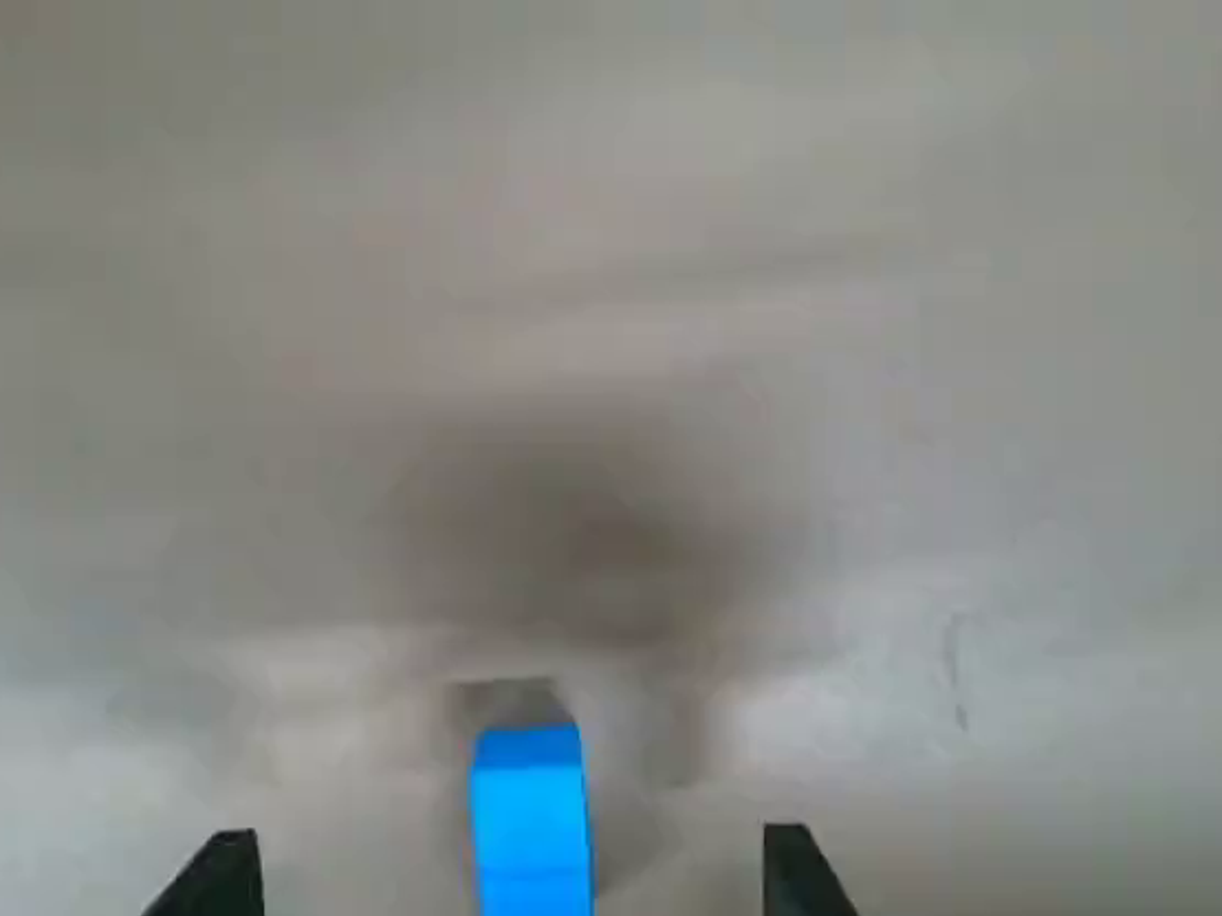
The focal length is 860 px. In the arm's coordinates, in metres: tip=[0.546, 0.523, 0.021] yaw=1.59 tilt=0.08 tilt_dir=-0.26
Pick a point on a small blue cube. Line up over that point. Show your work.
Small blue cube: at (527, 771)
Where the gripper would land: (519, 830)
Gap right in the picture ~ 0.002 m
Gap up in the picture ~ 0.017 m
Picture right, in the arm's axes = (cos(yaw), sin(yaw)) = (cos(1.59), sin(1.59)) = (-0.019, 1.000)
Picture up, in the arm's axes = (-sin(yaw), cos(yaw)) = (-1.000, -0.019)
Move = gap right * picture right + gap up * picture up = 0.002 * (-0.019, 1.000) + 0.017 * (-1.000, -0.019) = (-0.017, 0.002) m
New position = tip + move = (0.546, 0.523) + (-0.017, 0.002) = (0.529, 0.525) m
Distance to move = sqrt((-0.017)**2 + 0.002**2) = 0.017 m
Already lined up (within 0.02 m)? 0.017 < 0.02, so yes
